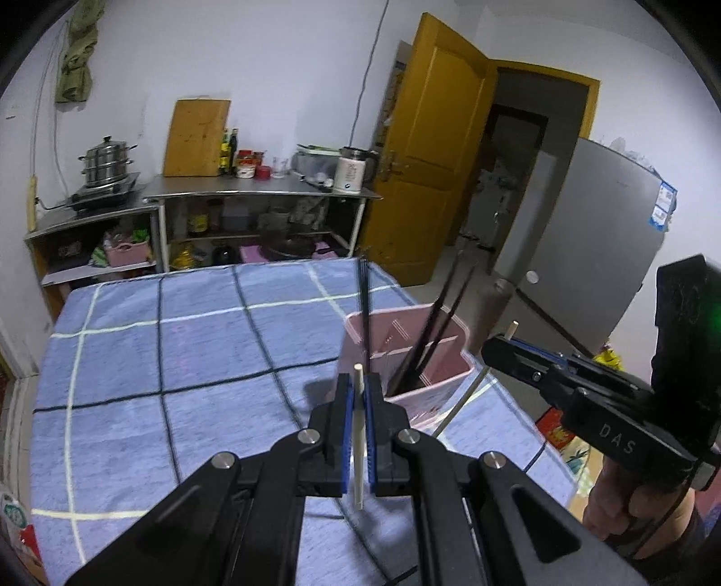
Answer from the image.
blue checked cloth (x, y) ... (189,406)
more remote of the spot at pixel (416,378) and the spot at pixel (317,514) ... The spot at pixel (416,378)
